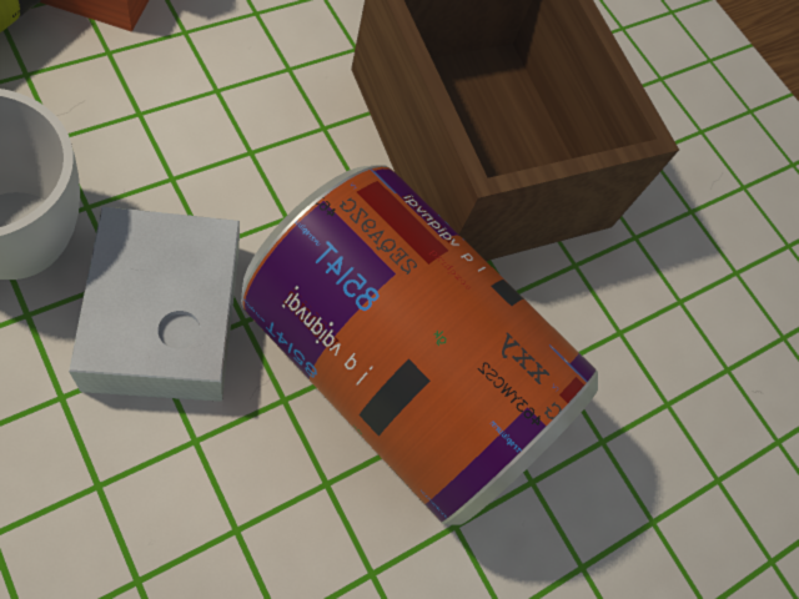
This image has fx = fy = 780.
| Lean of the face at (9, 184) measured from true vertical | 23° |
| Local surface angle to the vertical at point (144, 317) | 90° |
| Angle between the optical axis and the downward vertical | 27° |
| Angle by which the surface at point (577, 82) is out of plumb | 0° |
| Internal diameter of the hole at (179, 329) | 0.6 inches |
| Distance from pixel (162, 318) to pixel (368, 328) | 3.2 inches |
